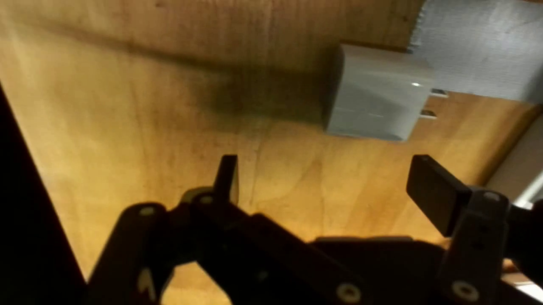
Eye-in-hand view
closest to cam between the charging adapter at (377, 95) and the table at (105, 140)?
The charging adapter
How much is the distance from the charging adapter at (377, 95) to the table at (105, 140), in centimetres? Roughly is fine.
About 17 centimetres
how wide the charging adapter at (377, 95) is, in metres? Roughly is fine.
About 0.04 metres
